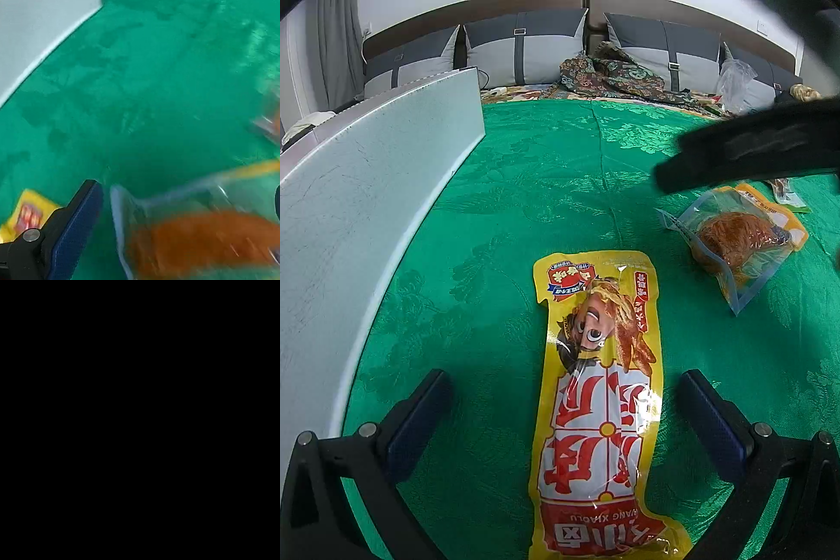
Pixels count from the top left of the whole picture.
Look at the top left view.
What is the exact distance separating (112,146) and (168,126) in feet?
0.153

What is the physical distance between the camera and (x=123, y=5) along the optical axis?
294mm

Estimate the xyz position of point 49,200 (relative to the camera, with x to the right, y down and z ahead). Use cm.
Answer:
(-6.9, 4.6, 17.8)

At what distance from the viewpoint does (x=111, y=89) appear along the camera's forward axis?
223 millimetres

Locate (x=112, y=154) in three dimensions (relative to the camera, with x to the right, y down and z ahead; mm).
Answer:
(-21, 11, 189)

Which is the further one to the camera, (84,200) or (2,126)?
(2,126)

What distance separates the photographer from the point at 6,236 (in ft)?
0.517

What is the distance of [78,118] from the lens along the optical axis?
0.212 metres

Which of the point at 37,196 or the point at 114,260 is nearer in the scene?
the point at 114,260

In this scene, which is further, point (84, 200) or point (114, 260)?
point (114, 260)

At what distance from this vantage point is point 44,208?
169mm

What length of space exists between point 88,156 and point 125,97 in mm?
61

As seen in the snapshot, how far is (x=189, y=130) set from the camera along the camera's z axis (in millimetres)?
189

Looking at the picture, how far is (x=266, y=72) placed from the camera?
20.6 centimetres

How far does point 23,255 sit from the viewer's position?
0.068 meters

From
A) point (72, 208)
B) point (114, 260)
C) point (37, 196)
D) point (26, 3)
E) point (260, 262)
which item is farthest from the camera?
point (26, 3)

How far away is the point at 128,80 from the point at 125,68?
17mm

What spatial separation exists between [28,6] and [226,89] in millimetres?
210

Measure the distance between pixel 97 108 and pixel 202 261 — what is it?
146 mm

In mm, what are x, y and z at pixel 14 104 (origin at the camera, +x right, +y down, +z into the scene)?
(-131, -33, 234)

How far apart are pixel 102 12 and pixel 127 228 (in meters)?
0.261

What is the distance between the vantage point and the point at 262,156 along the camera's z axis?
0.551 feet

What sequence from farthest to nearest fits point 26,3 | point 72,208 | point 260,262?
1. point 26,3
2. point 260,262
3. point 72,208
